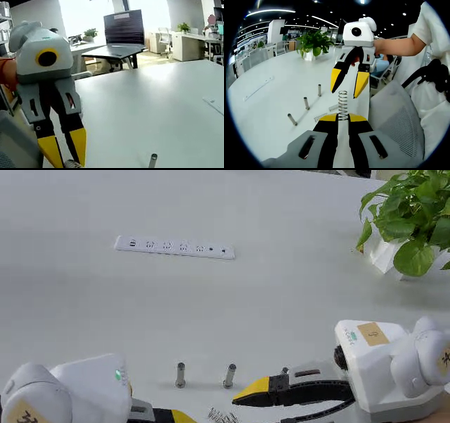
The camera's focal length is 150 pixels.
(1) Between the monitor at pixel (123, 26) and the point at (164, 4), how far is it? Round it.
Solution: 4.4 m.
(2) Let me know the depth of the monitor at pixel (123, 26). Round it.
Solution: 0.9 m.
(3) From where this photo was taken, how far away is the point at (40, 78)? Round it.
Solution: 0.2 m.
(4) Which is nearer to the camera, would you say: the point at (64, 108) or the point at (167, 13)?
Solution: The point at (64, 108).
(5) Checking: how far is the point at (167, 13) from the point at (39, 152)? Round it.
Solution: 5.2 m.
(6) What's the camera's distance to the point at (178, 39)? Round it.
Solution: 3.4 m.
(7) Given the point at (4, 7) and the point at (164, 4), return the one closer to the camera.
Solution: The point at (4, 7).
